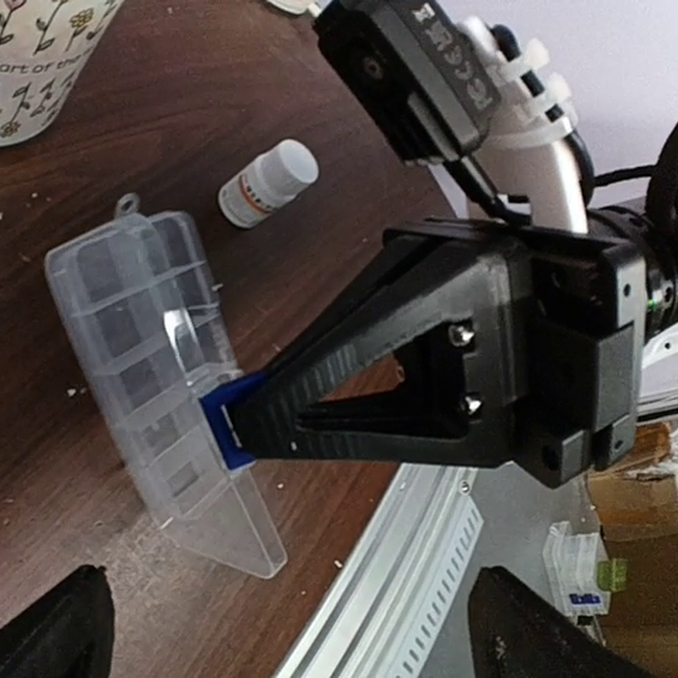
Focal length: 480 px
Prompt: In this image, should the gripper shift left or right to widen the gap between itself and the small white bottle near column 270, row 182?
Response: right

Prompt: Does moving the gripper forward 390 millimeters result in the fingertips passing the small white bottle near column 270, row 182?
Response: yes

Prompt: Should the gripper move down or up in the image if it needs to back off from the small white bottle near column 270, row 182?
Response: down

